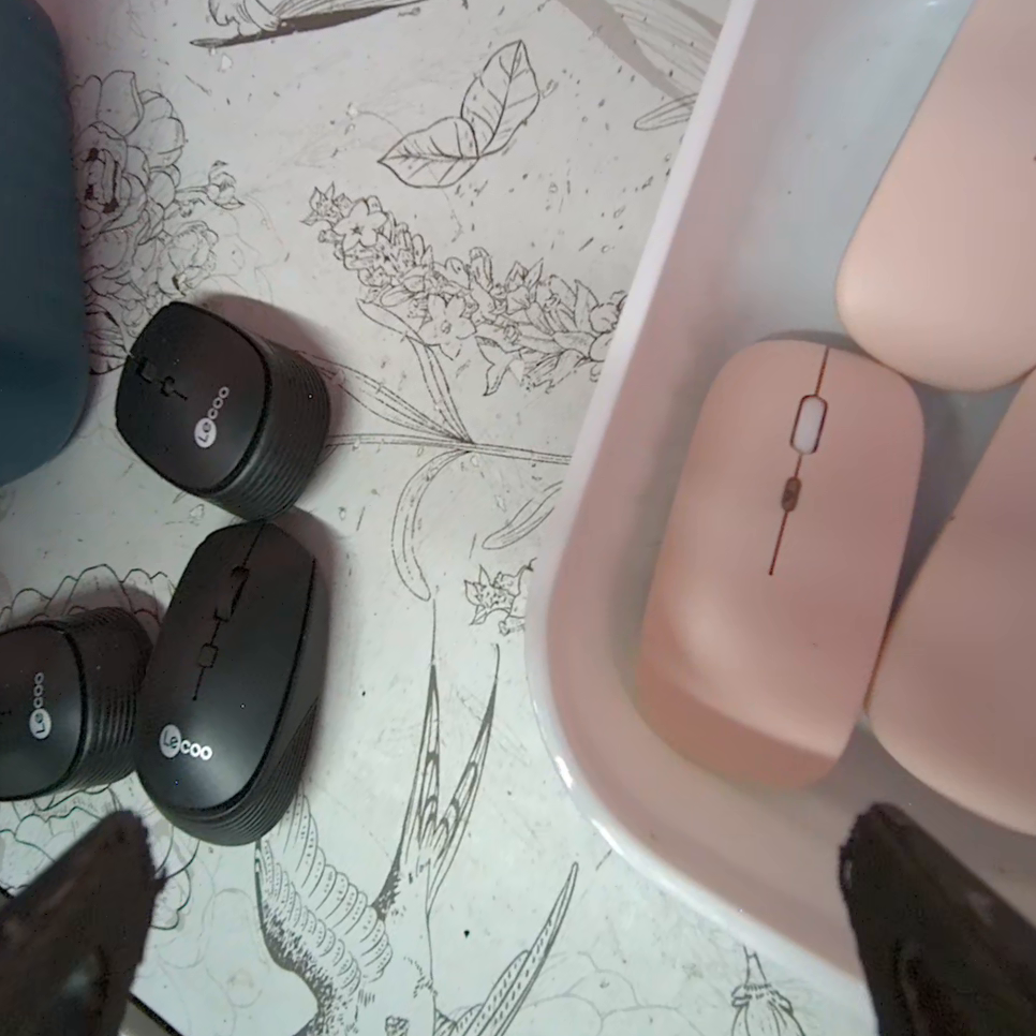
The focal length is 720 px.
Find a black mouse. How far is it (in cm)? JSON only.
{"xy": [232, 683], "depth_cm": 22.9}
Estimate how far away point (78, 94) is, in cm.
33.8
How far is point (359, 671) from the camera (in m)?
0.247
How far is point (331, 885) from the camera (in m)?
0.239
